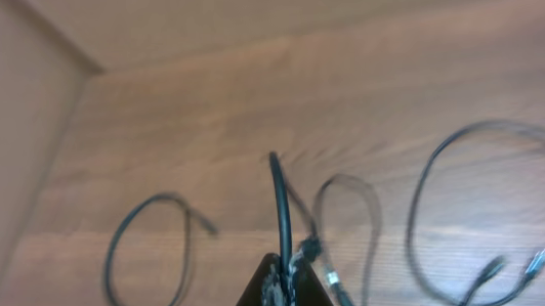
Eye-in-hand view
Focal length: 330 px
Where along the depth axis is the point at (103, 161), counting from the camera? [millimetres]
637 mm
I need to know: is the point at (127, 44) nearer the camera than the point at (379, 111) is? True or false?
false
Tell me the distance between the camera and the point at (196, 32). [millimetres]
655 mm
Which is closer to the camera if you compare the point at (453, 138) and the point at (282, 119)?
the point at (453, 138)
Tell me the distance from the viewpoint to the point at (5, 200). [millimetres]
629 mm
I want to know how far the point at (282, 119) is from the point at (127, 44). [millimetres]
395 mm
Please estimate how far the point at (196, 32) lies from the point at (5, 200). [millimetres]
468 mm
